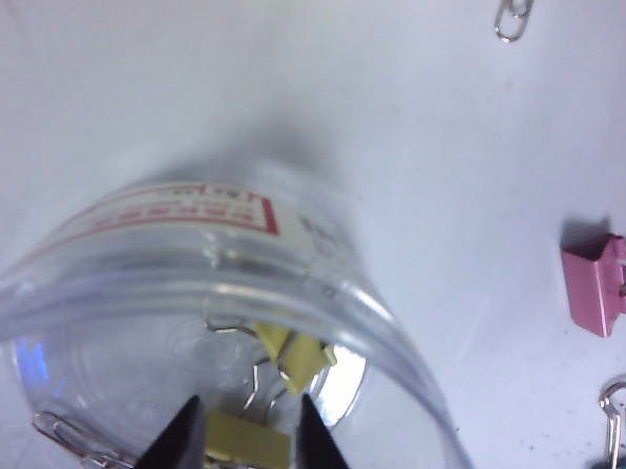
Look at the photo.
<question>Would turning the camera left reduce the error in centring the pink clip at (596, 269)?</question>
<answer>No.</answer>
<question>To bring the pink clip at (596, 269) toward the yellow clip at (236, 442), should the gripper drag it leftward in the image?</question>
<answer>Yes.</answer>
